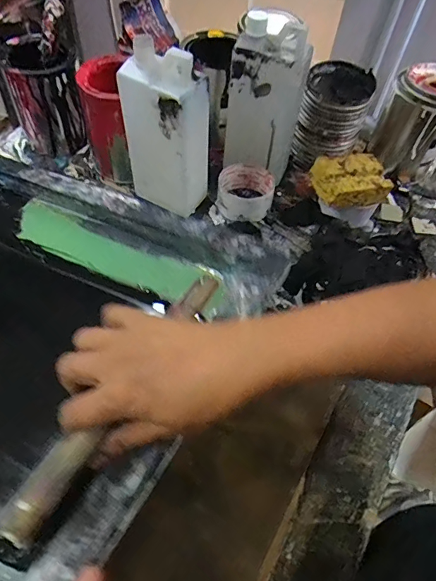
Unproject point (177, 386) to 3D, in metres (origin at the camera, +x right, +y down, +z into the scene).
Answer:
(-0.027, 0.064, 0.287)

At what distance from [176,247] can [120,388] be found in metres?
0.259

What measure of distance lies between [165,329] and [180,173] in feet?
1.009

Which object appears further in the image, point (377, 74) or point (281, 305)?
point (377, 74)

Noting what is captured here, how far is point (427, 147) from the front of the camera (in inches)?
26.39

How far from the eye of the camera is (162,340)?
11.97 inches

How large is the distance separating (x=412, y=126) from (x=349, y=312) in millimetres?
463

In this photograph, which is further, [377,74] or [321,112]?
[377,74]

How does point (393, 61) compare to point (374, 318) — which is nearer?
point (374, 318)

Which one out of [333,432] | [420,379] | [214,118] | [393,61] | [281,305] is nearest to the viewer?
[420,379]

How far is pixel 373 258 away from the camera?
0.505 metres

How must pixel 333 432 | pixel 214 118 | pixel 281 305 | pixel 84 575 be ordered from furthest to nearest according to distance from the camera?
1. pixel 214 118
2. pixel 281 305
3. pixel 333 432
4. pixel 84 575

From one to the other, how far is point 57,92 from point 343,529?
67.1 cm

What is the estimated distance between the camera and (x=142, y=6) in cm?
64.1

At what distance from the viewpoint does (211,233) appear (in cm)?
48.9

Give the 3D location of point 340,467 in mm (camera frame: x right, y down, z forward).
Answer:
(132, 191, 465)

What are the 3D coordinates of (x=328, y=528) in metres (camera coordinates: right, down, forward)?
(0.109, 0.235, 0.424)

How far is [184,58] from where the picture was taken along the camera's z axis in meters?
0.460

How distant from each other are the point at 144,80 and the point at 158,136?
0.215 ft

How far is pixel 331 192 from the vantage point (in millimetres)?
576

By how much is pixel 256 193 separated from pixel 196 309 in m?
0.351

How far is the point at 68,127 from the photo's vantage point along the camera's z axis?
686 millimetres

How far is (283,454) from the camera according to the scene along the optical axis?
22.89 inches
